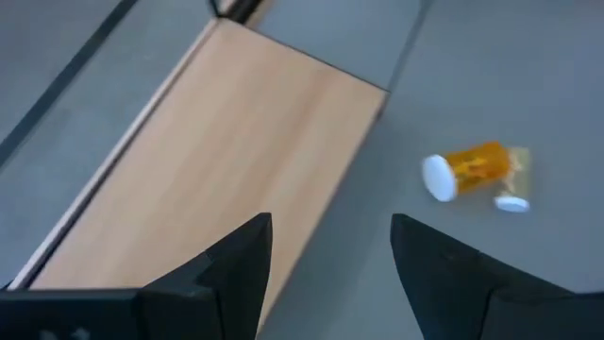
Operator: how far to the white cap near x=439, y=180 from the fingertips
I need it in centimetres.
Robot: Distance is 21.5cm.
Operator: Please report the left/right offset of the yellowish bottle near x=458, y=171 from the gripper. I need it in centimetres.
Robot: Roughly 13.1cm to the right for the yellowish bottle near x=458, y=171.
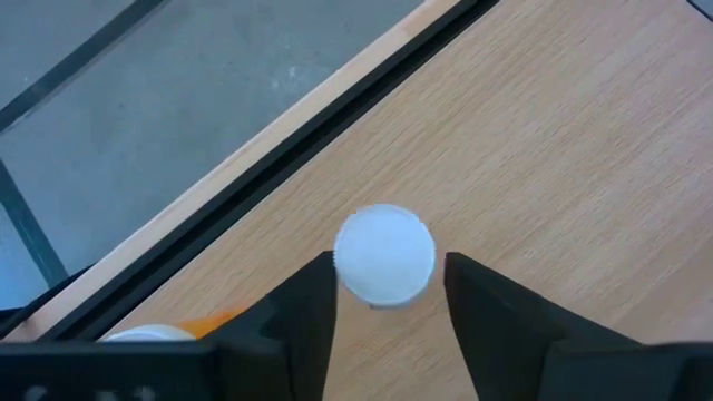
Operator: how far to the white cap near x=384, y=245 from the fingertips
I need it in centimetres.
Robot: Distance is 2.0cm.
